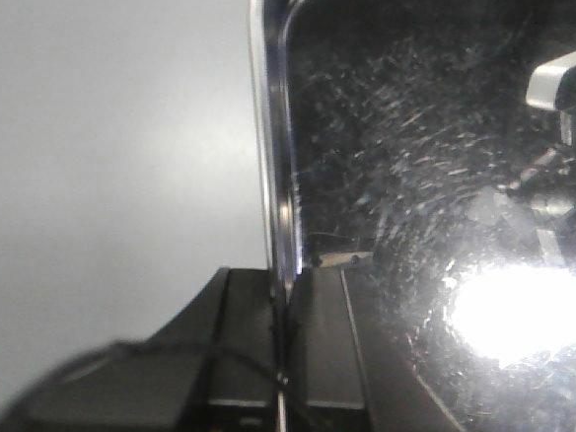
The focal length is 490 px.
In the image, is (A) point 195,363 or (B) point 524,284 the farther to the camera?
(B) point 524,284

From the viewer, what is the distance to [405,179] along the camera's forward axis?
0.167m

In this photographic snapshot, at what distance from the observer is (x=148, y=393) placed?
0.209ft

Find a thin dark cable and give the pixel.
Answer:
(218, 355)

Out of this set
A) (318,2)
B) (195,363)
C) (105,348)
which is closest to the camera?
(195,363)

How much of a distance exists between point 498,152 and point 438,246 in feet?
0.122

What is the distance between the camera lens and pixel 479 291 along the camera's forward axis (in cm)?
17.2

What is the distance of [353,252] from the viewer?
0.542 feet

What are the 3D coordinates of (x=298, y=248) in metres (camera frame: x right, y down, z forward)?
(0.003, 0.010, 0.155)

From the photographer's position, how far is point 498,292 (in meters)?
0.171

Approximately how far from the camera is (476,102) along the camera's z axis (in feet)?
0.535

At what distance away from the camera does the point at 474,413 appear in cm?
16.6

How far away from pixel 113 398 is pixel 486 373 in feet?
0.476

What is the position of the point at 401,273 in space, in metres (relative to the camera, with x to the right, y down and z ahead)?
(0.039, 0.020, 0.171)

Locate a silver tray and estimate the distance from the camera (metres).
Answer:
(414, 130), 0.163 metres

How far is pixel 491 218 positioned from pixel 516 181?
0.015 meters

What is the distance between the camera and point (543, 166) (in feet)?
0.547

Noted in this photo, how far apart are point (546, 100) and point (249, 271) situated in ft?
0.376

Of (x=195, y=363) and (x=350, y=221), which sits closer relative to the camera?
(x=195, y=363)
